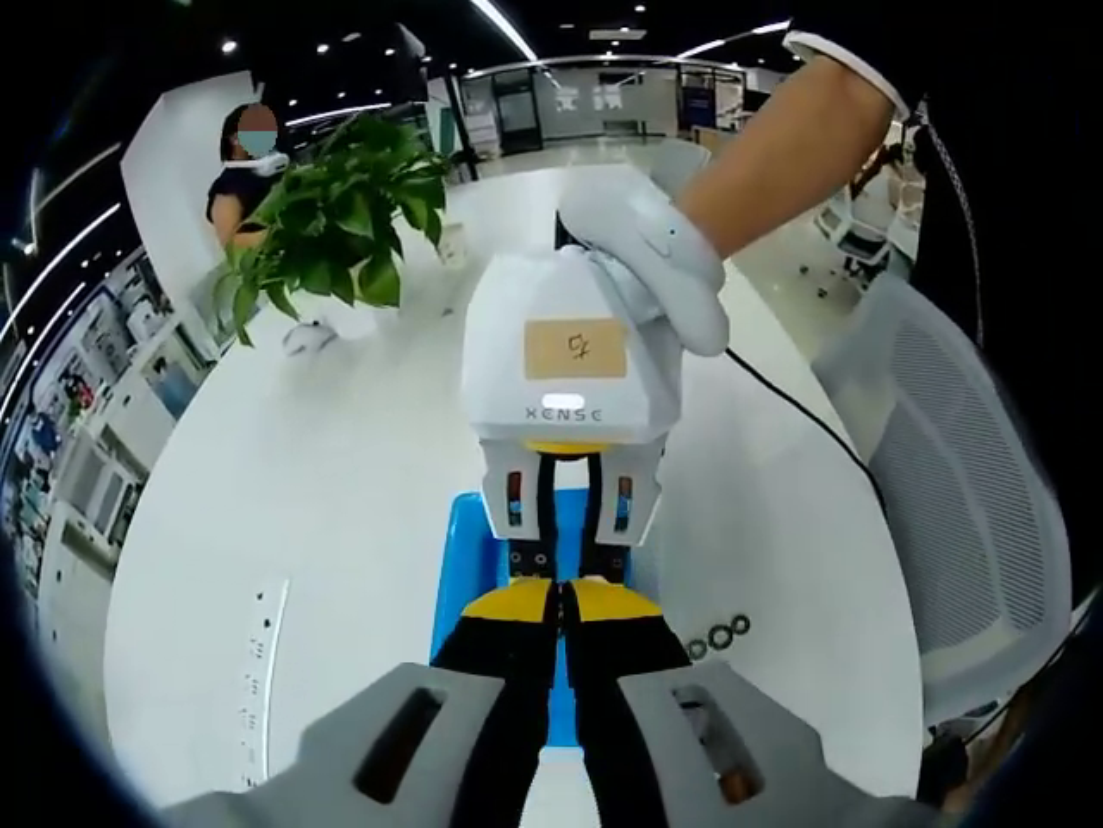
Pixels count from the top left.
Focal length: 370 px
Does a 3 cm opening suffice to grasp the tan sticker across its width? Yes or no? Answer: Yes
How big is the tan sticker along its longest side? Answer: 2.5 cm
